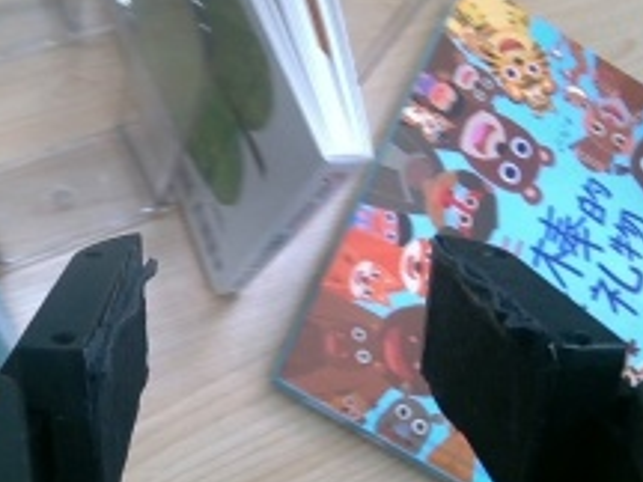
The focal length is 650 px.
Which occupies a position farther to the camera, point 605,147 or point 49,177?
point 605,147

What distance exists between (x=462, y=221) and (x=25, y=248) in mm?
209

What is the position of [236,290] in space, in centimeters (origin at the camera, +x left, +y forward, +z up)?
(3.8, 28.6, -2.2)

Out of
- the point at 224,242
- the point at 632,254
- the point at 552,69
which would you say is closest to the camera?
the point at 224,242

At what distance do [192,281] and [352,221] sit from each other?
8.0 centimetres

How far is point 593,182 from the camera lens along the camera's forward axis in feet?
1.226

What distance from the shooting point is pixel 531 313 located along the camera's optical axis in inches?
3.23

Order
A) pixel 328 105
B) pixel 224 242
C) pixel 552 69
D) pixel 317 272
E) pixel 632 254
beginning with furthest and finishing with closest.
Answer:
pixel 552 69
pixel 632 254
pixel 317 272
pixel 224 242
pixel 328 105

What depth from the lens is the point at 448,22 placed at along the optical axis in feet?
1.237

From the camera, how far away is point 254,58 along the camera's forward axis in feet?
0.636

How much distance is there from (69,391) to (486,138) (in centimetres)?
31.8

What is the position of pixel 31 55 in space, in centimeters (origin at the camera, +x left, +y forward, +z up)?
(14.1, 30.2, 9.1)

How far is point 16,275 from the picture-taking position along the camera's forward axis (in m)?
0.264

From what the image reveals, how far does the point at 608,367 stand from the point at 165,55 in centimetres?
20.9

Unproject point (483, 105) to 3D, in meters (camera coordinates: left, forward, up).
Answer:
(-0.084, 0.365, 0.072)

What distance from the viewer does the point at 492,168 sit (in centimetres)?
35.2

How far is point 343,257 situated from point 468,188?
0.082 m

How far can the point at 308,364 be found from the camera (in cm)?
27.8

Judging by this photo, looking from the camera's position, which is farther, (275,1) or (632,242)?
(632,242)

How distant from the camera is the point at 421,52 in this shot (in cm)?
39.1

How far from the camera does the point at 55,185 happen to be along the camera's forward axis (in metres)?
0.284
